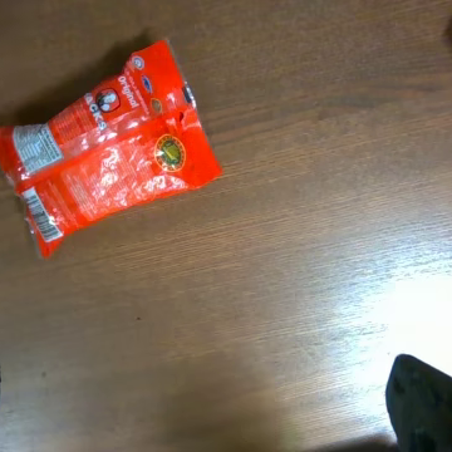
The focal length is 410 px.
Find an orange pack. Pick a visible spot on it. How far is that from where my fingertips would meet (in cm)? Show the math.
Where the fingertips would meet: pixel (190, 375), depth ≈ 9.5 cm
Orange pack: pixel (117, 155), depth ≈ 30.7 cm
Forward = object depth - fingertip depth = 30.7 - 9.5 = 21.2 cm
Right of the fingertips ≈ -5.5 cm
Down from the fingertips ≈ -8.8 cm
Distance = √(forward² + right² + down²) = √(21.2² + (-5.5)² + (-8.8)²) = 23.6 cm
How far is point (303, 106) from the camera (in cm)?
33.4
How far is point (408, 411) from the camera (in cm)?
8.6
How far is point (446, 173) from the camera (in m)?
0.341
